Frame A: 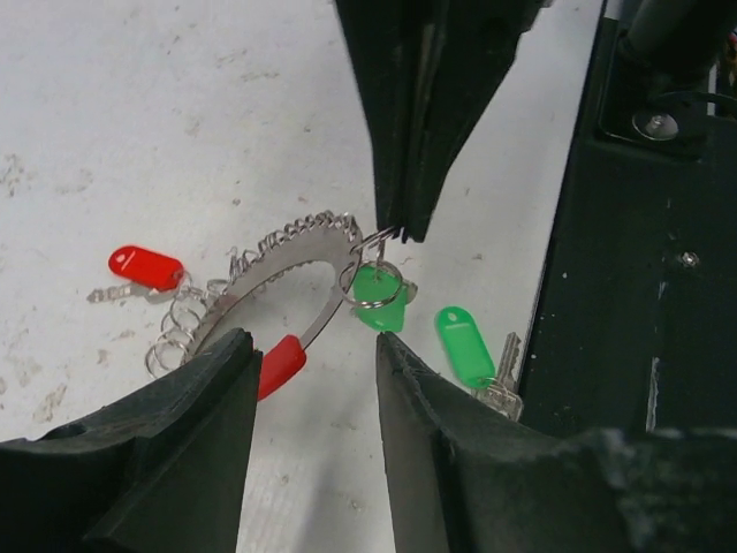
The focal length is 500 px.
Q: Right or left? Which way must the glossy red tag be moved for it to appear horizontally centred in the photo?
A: right
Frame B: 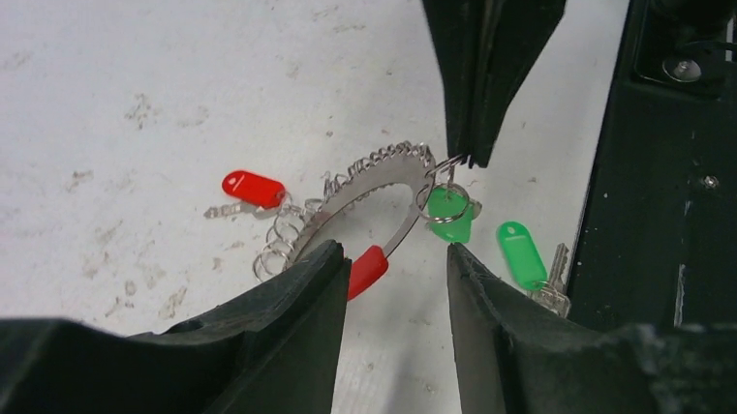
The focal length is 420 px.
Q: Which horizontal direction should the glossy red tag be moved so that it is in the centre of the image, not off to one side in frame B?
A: right
